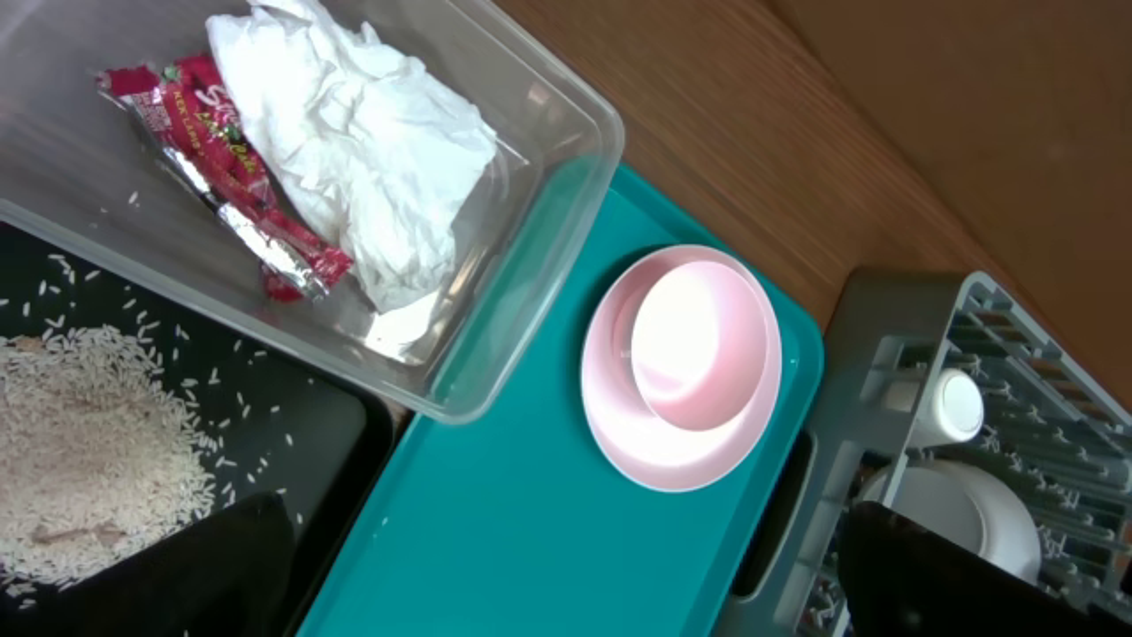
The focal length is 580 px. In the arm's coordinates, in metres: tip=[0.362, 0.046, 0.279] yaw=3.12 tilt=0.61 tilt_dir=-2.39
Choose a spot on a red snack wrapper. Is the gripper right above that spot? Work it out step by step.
Red snack wrapper: at (183, 107)
Going straight down, the gripper lands at: (371, 369)
Gap right in the picture ~ -0.082 m
Gap up in the picture ~ 0.126 m
Picture right, in the arm's axes = (cos(yaw), sin(yaw)) = (cos(3.12), sin(3.12)) = (-1.000, 0.022)
Picture up, in the arm's axes = (-sin(yaw), cos(yaw)) = (-0.022, -1.000)
Move = gap right * picture right + gap up * picture up = -0.082 * (-1.000, 0.022) + 0.126 * (-0.022, -1.000) = (0.079, -0.128) m
Target = tip + move = (0.362, 0.046) + (0.079, -0.128) = (0.441, -0.082) m
Length of the move = sqrt(0.079**2 + (-0.128)**2) = 0.150 m
Lined up (within 0.02 m)? 0.150 >= 0.02, so no
